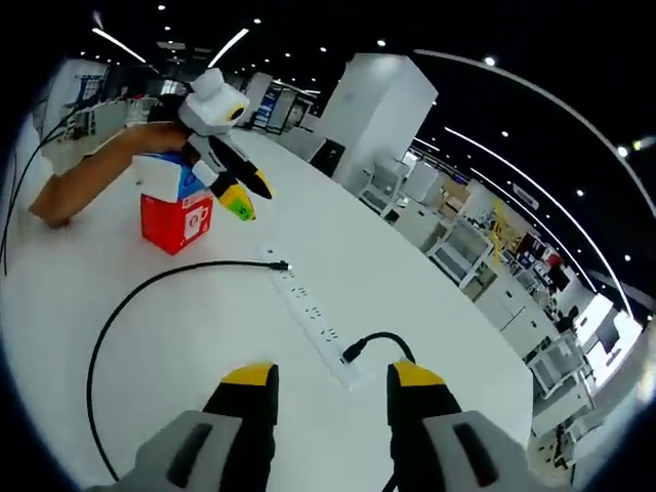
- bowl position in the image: Not visible.
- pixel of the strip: (311, 311)
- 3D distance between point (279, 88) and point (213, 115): 666.5 centimetres.
